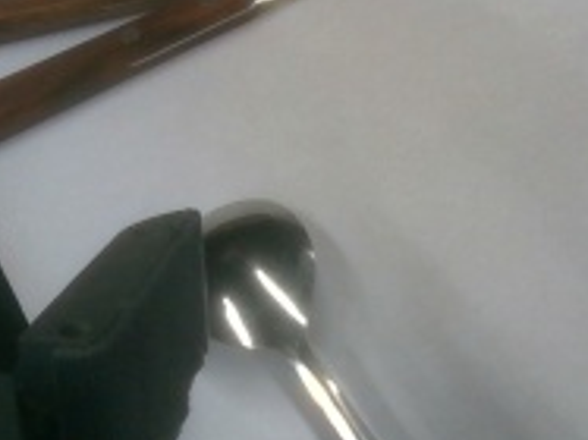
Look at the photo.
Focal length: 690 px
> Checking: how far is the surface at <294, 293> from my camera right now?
16.1 centimetres
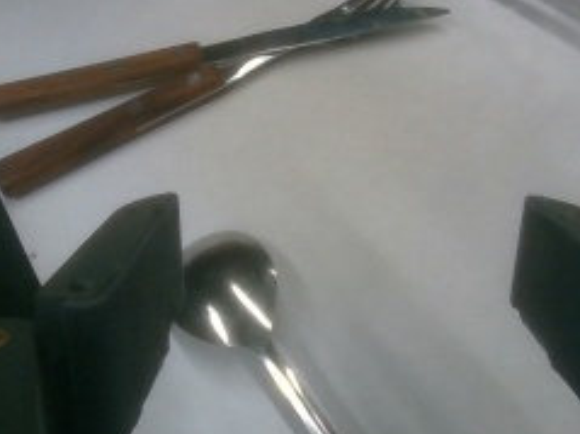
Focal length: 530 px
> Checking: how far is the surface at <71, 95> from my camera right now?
22.8 centimetres
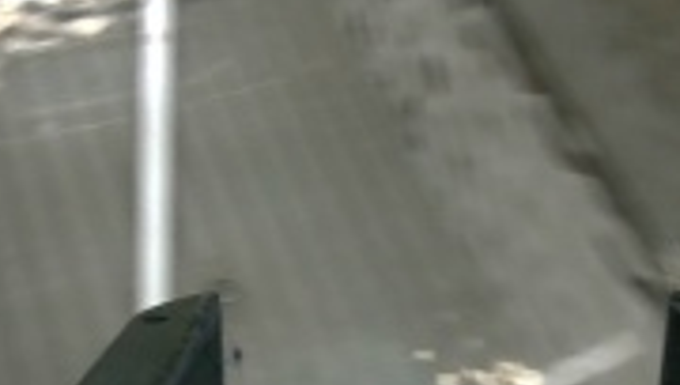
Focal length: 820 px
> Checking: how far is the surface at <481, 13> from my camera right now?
21.1 centimetres
